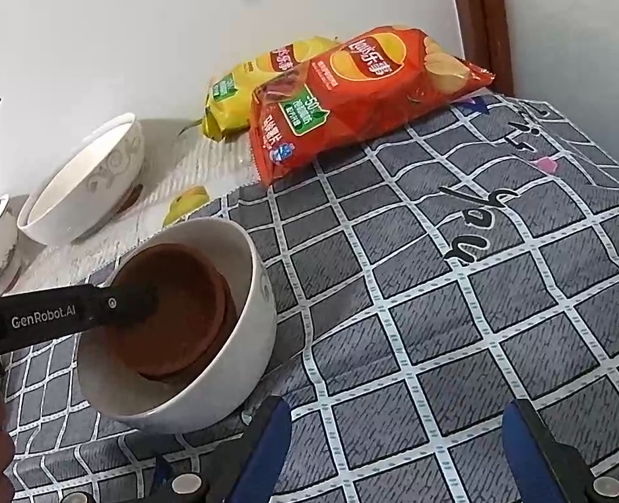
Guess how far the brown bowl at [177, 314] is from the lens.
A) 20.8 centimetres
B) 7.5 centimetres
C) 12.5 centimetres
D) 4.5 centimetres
A

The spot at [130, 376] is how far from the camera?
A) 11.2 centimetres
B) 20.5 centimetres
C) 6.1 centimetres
B

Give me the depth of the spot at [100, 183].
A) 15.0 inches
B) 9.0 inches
A

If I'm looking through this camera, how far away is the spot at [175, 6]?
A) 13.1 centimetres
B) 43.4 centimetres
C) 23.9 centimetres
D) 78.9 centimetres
B

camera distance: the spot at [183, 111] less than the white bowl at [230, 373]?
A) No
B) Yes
A

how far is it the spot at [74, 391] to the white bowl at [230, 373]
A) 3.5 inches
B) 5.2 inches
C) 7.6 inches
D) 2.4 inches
C

